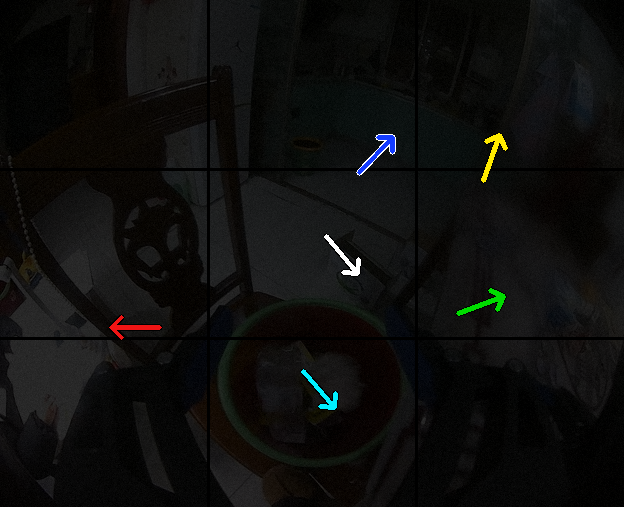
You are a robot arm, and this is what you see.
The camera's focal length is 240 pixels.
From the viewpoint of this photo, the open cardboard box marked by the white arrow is 108 cm away.
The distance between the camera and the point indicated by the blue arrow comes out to 239 cm.
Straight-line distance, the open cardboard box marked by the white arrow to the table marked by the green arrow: 79 cm.
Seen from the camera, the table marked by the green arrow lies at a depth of 30 cm.
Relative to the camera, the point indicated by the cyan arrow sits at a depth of 33 cm.
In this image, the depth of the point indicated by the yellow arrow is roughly 81 cm.
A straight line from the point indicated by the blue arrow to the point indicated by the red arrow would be 280 cm long.
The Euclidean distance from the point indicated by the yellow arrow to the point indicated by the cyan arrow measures 128 cm.
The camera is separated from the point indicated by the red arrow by 28 cm.
